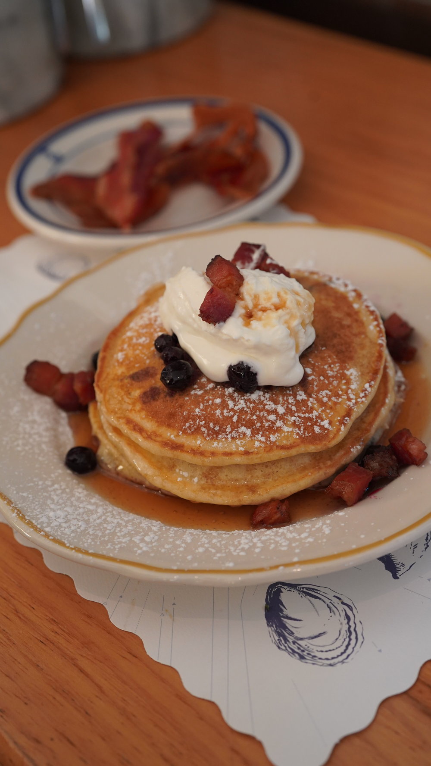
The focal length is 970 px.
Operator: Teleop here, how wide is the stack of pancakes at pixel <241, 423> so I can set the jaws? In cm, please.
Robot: Looks like 12.6 cm.
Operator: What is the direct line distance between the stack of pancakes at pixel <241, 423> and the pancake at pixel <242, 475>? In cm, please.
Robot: Approximately 2.2 cm.
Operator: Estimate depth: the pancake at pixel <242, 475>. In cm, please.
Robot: Its depth is about 40.0 cm.
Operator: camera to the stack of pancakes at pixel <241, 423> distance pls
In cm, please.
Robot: Roughly 39.4 cm.
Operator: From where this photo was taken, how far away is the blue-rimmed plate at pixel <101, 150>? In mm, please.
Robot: Roughly 642 mm from the viewpoint.
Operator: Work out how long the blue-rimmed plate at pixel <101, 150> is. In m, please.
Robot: 0.180 m, roughly.
